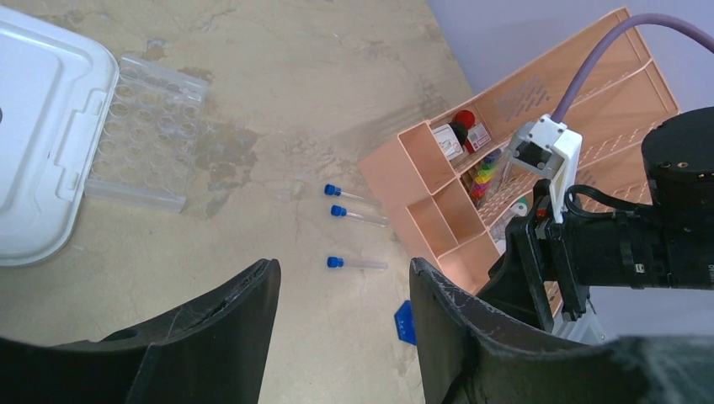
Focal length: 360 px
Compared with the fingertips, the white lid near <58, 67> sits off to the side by 25.9cm left.
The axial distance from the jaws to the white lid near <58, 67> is 21.9cm.
